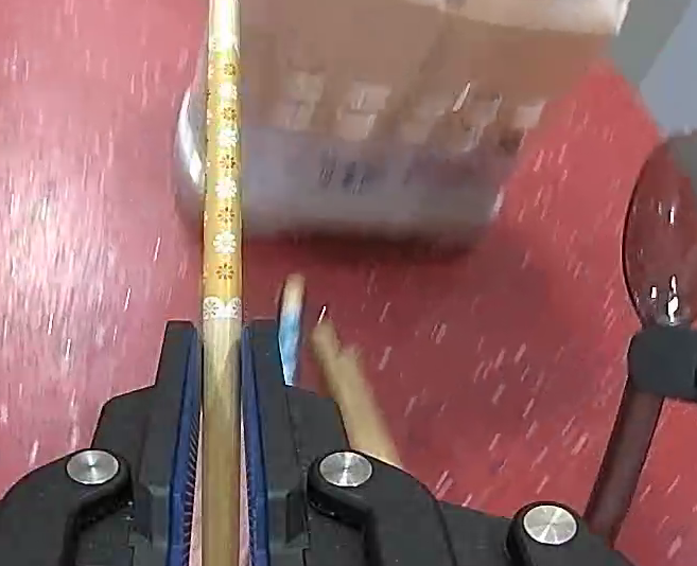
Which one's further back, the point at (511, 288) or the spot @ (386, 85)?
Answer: The point at (511, 288).
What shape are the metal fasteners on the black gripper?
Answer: Round, like discs
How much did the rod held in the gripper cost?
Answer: Can't tell from the photo
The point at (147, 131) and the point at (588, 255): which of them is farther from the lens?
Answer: The point at (588, 255).
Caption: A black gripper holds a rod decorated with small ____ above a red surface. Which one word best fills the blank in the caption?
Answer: flowers
